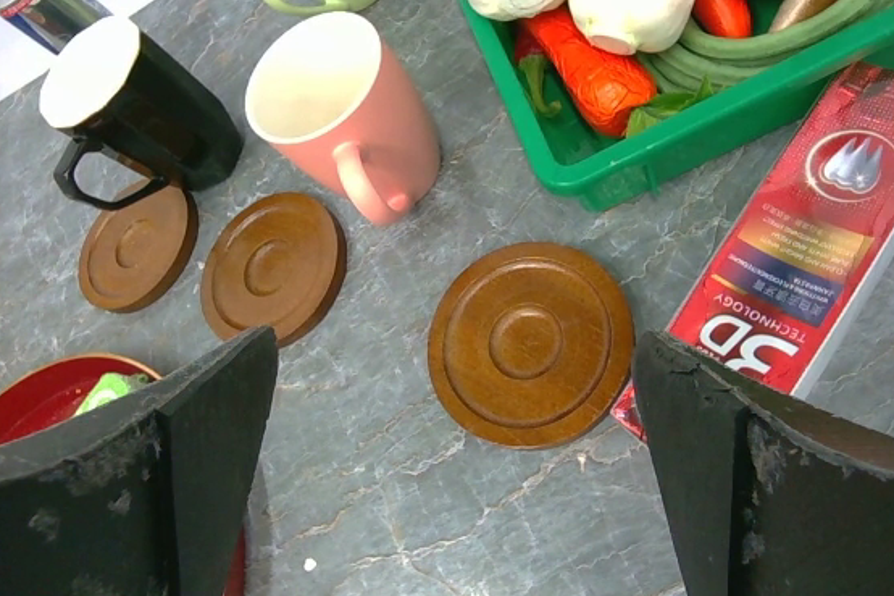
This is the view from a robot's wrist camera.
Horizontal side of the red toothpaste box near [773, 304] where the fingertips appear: left
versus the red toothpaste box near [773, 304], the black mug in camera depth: farther
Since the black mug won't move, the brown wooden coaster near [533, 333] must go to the left in the image to meet it.
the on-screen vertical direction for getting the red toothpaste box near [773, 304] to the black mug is up
